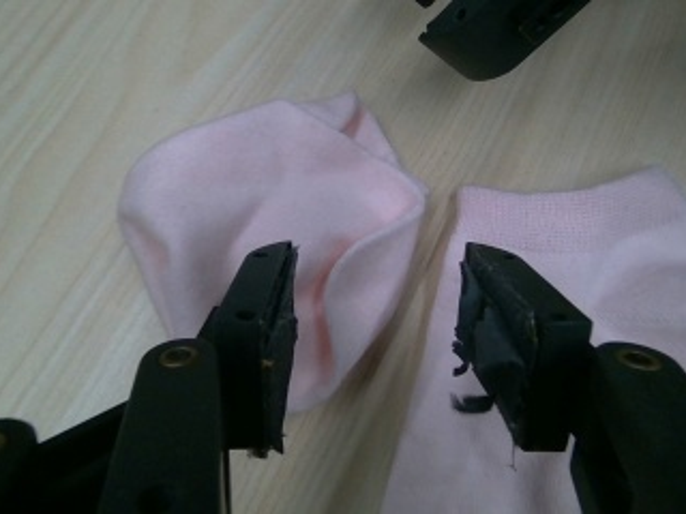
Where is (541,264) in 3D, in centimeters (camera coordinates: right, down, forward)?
(5.7, 0.2, 13.4)

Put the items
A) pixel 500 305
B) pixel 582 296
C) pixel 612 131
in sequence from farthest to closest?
pixel 612 131 → pixel 582 296 → pixel 500 305

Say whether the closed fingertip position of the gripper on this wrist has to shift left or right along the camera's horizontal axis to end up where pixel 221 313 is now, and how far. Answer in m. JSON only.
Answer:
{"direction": "left", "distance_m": 0.028}

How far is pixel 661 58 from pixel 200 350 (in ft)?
0.592

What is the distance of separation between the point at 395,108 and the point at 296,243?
74 mm

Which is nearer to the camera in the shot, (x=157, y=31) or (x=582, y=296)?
(x=582, y=296)

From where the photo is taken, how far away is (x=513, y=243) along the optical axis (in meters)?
0.135

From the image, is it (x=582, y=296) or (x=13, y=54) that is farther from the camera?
(x=13, y=54)

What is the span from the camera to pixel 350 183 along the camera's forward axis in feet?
0.433

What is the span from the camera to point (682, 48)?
16.2 cm

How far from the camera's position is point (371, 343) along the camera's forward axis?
0.134 m

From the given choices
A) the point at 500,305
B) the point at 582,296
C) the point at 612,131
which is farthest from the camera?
the point at 612,131

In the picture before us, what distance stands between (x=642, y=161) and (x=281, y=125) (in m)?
0.115

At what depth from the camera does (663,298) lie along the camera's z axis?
5.14 inches

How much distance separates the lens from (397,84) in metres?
0.160

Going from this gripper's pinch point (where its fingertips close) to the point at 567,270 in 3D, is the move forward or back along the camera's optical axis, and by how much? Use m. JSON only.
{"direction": "forward", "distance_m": 0.019}

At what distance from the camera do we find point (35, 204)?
0.489ft

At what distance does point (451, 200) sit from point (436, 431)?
0.069 metres

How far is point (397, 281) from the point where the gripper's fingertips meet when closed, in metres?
0.016

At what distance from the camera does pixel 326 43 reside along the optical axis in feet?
0.542

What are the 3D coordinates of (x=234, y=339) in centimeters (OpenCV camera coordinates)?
(-1.7, 1.3, 7.1)

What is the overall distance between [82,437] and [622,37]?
19.7 centimetres

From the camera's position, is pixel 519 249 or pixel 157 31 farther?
pixel 157 31

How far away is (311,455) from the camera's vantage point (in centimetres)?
12.6

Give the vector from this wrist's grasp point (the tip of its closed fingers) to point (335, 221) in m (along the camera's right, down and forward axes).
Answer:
(-0.011, -0.017, 0.008)

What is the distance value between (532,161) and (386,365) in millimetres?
80

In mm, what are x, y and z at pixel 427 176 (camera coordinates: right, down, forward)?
(27, -26, 149)
